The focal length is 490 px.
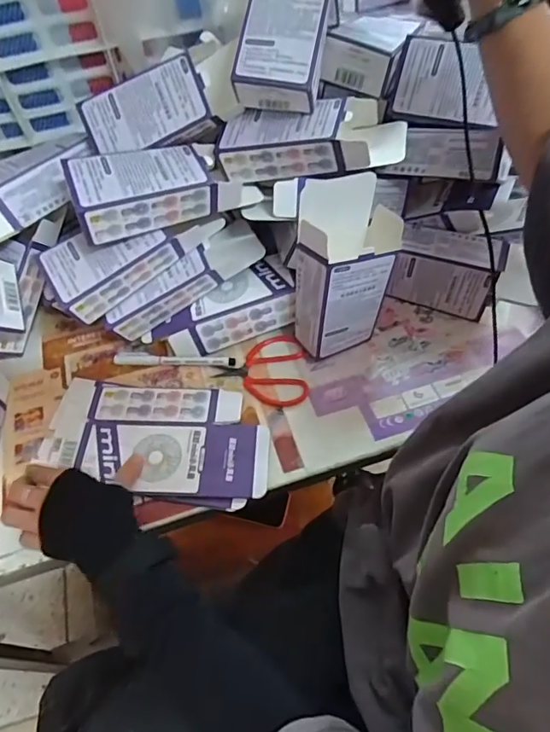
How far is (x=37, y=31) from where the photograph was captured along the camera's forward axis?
0.53m

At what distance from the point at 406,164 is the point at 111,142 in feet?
1.02

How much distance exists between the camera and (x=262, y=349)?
57.5 centimetres

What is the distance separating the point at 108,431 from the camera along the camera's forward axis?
1.687 ft

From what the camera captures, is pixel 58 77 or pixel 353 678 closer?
pixel 353 678

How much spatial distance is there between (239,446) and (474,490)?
0.26m

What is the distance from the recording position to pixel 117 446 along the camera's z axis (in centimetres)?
50.4

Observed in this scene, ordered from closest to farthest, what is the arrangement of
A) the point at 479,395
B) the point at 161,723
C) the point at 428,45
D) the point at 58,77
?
the point at 479,395 < the point at 161,723 < the point at 428,45 < the point at 58,77

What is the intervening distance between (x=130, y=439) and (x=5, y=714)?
2.821 feet

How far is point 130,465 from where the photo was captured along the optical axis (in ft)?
1.59

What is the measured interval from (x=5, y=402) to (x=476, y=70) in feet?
1.96

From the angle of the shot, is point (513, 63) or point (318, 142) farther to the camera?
point (318, 142)

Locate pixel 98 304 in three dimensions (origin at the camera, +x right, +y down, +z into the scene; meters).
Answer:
(-0.183, -0.064, 0.507)

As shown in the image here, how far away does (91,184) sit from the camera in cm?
46.4

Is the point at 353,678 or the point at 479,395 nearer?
the point at 479,395

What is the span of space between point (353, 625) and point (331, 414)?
0.21 m

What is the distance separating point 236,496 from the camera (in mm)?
470

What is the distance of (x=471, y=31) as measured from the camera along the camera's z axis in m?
0.40

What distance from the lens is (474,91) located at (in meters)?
0.49

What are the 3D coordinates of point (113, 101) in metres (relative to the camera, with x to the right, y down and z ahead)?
(-0.169, -0.276, 0.512)

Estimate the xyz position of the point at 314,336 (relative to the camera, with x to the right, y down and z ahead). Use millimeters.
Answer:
(43, -32, 527)

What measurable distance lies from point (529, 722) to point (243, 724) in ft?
1.10

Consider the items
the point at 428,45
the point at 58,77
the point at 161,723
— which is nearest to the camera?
the point at 161,723
